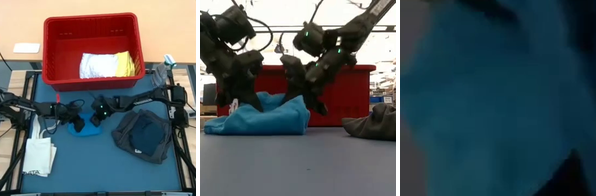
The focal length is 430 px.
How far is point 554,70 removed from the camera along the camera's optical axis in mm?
103

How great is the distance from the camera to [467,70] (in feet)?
0.60

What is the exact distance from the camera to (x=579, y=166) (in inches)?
3.04

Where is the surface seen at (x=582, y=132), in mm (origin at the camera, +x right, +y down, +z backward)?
(19, 8, -97)

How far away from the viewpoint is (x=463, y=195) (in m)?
0.18

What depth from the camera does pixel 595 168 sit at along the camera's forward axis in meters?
0.07

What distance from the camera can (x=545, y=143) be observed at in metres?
0.16

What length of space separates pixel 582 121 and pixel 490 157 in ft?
0.26

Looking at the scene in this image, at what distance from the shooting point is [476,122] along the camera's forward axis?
0.18 metres

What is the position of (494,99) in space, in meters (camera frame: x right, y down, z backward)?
(-0.001, 0.000, -0.173)

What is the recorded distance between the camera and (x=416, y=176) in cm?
22.0

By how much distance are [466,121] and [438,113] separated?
0.02m

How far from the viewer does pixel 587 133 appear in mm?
96

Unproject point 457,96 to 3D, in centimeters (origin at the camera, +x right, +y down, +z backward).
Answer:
(-1.6, -0.1, -18.6)
